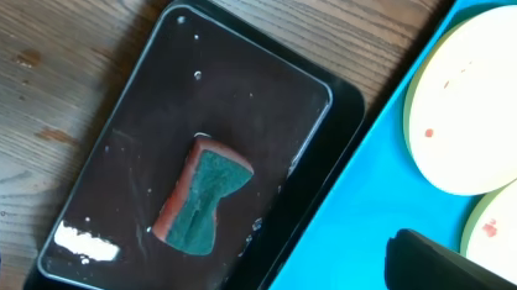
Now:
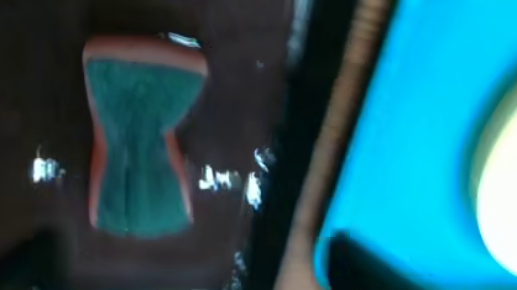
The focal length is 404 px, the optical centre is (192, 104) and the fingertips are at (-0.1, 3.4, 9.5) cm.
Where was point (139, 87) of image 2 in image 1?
[225, 171]
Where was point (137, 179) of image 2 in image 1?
[200, 220]
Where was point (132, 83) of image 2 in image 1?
[222, 168]
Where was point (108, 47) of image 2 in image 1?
[213, 146]
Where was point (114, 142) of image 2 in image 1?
[194, 194]
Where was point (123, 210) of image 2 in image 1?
[184, 234]
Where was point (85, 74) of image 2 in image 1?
[198, 155]
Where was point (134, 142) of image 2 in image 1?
[209, 199]
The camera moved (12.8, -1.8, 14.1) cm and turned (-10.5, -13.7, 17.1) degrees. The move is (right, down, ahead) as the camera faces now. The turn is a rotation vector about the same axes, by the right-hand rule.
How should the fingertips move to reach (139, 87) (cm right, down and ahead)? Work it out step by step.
Match in image 1: (225, 171)
Lens distortion: small
Corrected for the turn = (225, 171) rotated by (10.5, 13.7, -17.1) degrees = (332, 71)
Shift in x = 332 - 139 = 193 px
Pixels from centre = 332 - 192 = 140 px
Depth = (focal length * move right - pixels from centre * move ahead) / shift = (404 * 12.8 - 140 * 14.1) / 193 = (5171.2 - 1974) / 193 = 3197.2 / 193 = 16.6 cm
Right of the camera = (x - centre x) * depth / focal length = (139 - 192) * 16.6 / 404 = -2.2 cm
Down from the camera = (y - centre y) * depth / focal length = (87 - 104) * 16.6 / 404 = -0.7 cm
From the fingertips = (right, down, depth) - fingertips = (-2.2, -0.7, 16.6) - (-0.1, 3.4, 9.5) = (-2.1, -4.1, 7.1) cm
Would the fingertips close on that exact spot? no
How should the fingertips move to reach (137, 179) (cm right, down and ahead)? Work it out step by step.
Match in image 1: (200, 220)
Lens distortion: small
Corrected for the turn = (200, 220) rotated by (10.5, 13.7, -17.1) degrees = (319, 125)
Shift in x = 319 - 137 = 182 px
Pixels from centre = 319 - 192 = 127 px
Depth = (focal length * move right - pixels from centre * move ahead) / shift = (404 * 12.8 - 127 * 14.1) / 182 = (5171.2 - 1790.7) / 182 = 3380.5 / 182 = 18.6 cm
Right of the camera = (x - centre x) * depth / focal length = (137 - 192) * 18.6 / 404 = -2.5 cm
Down from the camera = (y - centre y) * depth / focal length = (179 - 104) * 18.6 / 404 = 3.5 cm
From the fingertips = (right, down, depth) - fingertips = (-2.5, 3.5, 18.6) - (-0.1, 3.4, 9.5) = (-2.4, 0.1, 9.1) cm
Would the fingertips close on that exact spot? no
